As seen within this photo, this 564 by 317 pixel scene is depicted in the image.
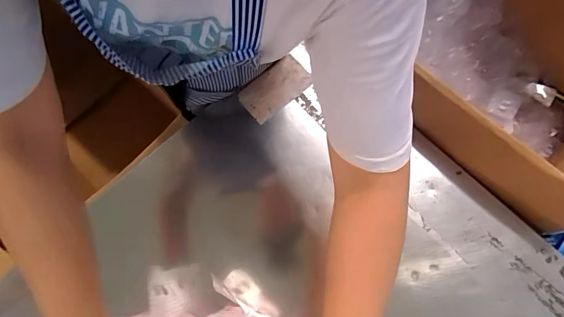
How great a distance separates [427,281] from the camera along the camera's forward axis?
0.533 m

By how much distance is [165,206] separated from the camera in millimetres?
757

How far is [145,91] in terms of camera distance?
923mm

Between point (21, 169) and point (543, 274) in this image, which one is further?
point (543, 274)

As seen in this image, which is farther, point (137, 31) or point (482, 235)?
point (482, 235)

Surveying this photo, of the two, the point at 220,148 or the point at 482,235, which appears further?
the point at 220,148

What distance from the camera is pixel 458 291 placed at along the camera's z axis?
526mm

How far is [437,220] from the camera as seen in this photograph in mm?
553

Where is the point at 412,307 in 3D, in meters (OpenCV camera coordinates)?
(0.196, 0.225, 0.532)

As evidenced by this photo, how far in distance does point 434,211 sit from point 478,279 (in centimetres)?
11.5

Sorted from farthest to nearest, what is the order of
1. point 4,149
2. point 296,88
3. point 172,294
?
point 296,88 → point 172,294 → point 4,149

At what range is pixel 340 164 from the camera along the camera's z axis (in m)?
0.358

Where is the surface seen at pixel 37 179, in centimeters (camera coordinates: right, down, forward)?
(-22.2, 1.9, 32.2)

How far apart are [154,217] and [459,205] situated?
22.90 inches

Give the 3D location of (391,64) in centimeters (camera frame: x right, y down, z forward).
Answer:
(8.1, -7.0, 26.3)

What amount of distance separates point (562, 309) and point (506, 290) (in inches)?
3.12

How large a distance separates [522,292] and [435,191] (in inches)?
7.31

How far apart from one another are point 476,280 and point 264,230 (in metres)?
0.479

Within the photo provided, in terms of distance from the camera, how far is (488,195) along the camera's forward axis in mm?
558

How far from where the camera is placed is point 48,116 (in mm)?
328

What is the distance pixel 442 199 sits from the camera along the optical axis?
0.560 m

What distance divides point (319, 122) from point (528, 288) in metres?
0.398

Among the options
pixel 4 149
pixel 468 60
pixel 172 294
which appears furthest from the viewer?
pixel 468 60
